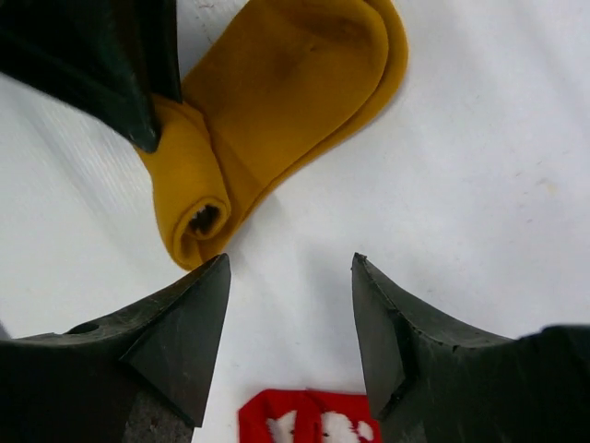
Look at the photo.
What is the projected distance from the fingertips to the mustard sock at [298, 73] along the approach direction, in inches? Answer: I'd say 4.5 in.
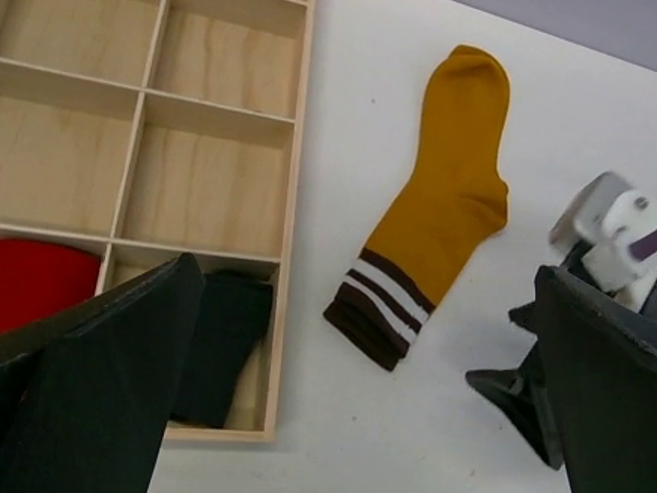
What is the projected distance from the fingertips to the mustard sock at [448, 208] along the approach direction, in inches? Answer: I'd say 9.5 in.
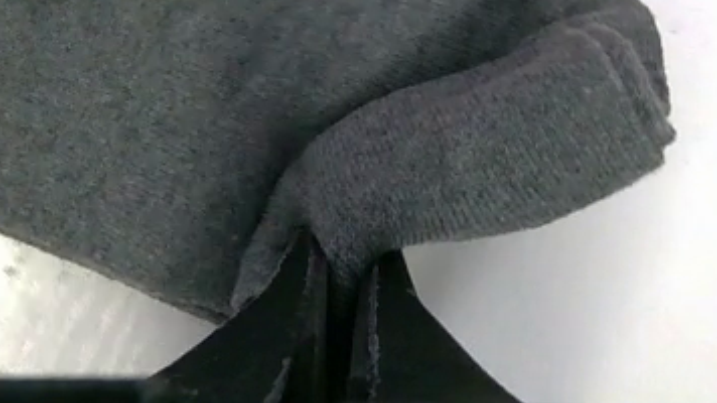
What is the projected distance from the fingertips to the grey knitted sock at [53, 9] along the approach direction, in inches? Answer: I'd say 1.1 in.
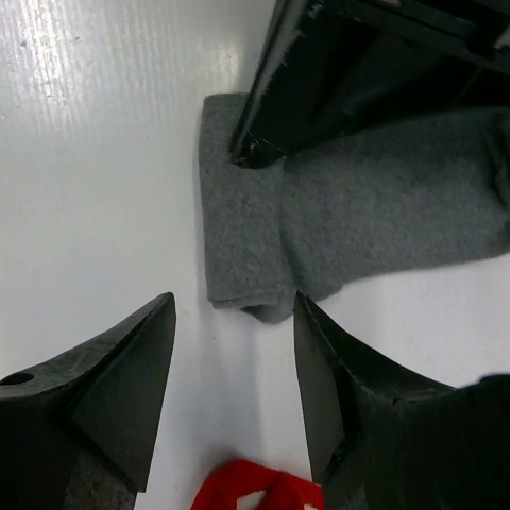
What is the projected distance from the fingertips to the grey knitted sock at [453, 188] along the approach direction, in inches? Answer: I'd say 3.0 in.
